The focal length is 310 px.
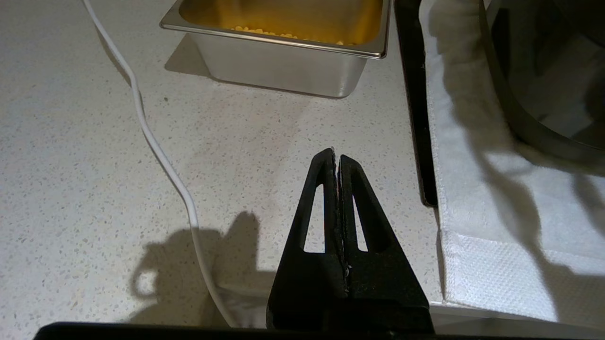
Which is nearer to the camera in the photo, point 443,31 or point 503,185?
point 503,185

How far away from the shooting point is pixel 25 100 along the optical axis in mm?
379

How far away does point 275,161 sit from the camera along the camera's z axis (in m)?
0.349

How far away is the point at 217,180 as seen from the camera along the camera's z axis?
0.331 m

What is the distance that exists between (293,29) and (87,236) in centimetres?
37.3

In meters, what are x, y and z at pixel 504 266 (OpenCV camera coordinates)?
(0.194, 0.088, 0.294)

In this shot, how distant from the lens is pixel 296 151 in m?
0.360

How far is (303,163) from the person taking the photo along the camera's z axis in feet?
1.153

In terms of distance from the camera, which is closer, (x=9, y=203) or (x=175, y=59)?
(x=9, y=203)

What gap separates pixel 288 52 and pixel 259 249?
0.214 m

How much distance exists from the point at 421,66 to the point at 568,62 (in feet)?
0.652

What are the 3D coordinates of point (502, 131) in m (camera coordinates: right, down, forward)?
(0.248, -0.054, 0.382)

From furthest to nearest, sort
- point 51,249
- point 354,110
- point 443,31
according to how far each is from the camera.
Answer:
point 443,31 > point 354,110 > point 51,249

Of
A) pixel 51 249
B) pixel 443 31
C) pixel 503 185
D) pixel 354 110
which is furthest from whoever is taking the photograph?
pixel 443 31

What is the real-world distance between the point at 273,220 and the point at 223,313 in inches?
3.78

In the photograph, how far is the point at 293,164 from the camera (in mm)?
349

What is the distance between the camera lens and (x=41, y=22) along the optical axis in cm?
46.3

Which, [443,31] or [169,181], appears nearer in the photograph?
[169,181]

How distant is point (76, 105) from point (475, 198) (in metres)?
0.485

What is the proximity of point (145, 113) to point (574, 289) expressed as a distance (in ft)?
1.614

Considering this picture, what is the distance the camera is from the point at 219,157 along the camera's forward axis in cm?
34.6

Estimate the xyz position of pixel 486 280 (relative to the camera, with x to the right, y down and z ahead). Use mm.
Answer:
(172, 100, 286)

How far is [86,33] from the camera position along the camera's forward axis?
45.4 cm
